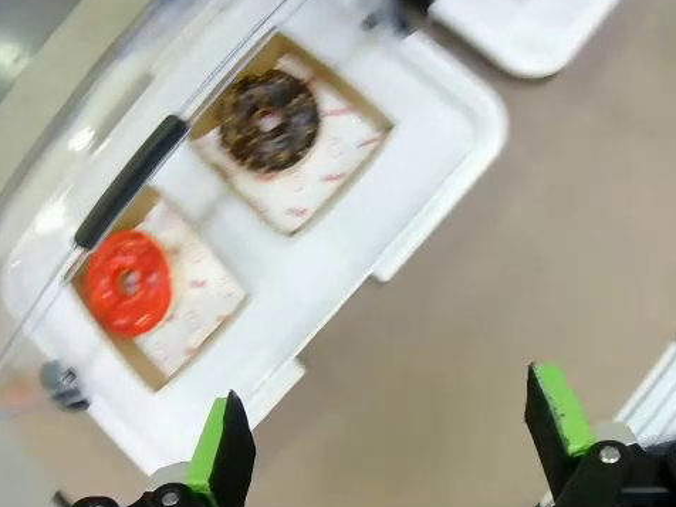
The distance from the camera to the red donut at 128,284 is 44 cm.
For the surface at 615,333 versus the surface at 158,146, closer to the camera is the surface at 158,146.
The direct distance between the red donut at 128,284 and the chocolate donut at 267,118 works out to 19 cm.
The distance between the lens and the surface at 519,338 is 43 cm.
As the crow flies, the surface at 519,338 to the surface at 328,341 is 17 cm.
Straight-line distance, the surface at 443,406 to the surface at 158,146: 32 cm.
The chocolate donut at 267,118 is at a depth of 43 cm.
